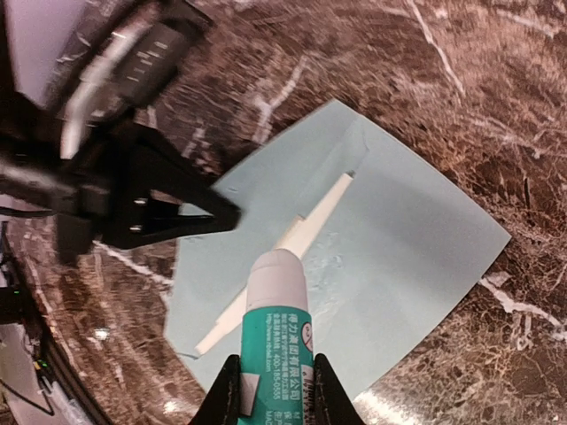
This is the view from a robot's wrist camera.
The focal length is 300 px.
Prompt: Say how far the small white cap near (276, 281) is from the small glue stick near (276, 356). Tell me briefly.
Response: ~2.6 cm

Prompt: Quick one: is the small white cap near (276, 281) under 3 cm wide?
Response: yes

